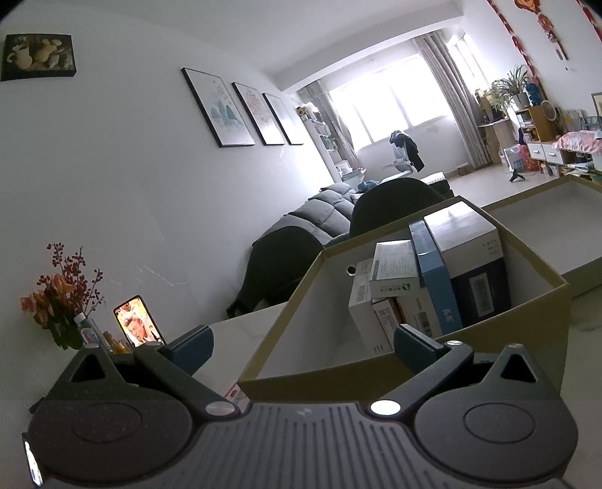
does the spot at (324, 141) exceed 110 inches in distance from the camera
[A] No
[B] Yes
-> [B]
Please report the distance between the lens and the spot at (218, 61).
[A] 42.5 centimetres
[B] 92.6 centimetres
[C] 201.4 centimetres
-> [C]
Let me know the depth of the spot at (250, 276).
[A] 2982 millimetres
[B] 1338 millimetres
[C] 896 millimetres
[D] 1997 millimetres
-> [B]
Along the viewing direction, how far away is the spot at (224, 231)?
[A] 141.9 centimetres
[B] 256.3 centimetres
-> [A]
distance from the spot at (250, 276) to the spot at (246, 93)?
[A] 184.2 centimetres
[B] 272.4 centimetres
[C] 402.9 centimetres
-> [A]
